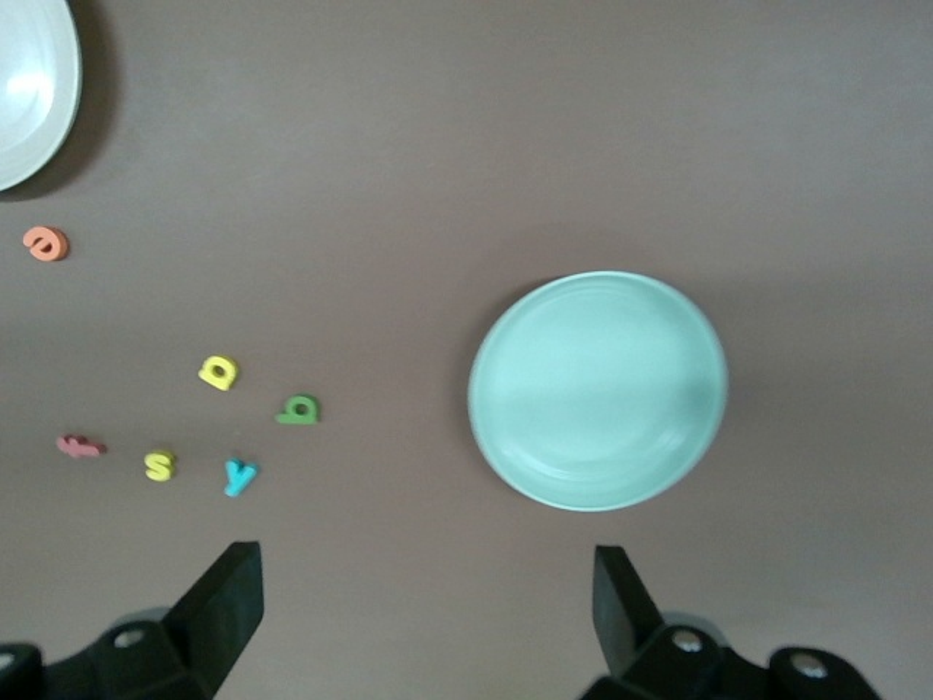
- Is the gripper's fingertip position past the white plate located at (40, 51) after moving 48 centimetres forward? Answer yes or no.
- yes
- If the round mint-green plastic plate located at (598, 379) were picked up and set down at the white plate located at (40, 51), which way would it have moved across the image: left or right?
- left
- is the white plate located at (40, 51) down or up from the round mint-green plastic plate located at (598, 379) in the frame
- up
